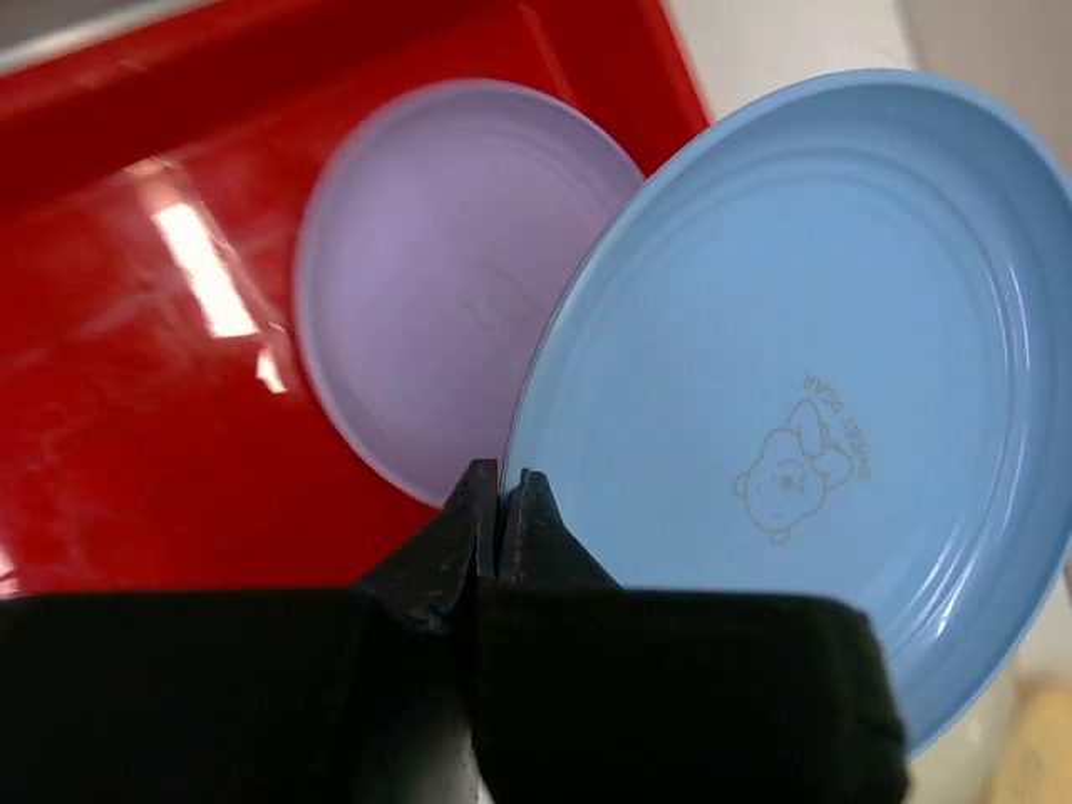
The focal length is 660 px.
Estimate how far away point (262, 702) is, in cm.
3.1
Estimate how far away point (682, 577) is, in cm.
17.4
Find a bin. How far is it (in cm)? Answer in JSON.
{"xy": [134, 436], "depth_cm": 28.4}
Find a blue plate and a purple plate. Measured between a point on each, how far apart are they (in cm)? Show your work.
Blue plate: at (804, 384), depth ~ 17.8 cm
Purple plate: at (443, 268), depth ~ 30.9 cm
Gap across the image ~ 13.1 cm
Depth gap = 30.9 - 17.8 = 13.1 cm
Total distance = sqrt(gap across the image**2 + depth gap**2) = sqrt(13.1**2 + 13.1**2) = 18.5 cm
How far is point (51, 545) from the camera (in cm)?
27.4
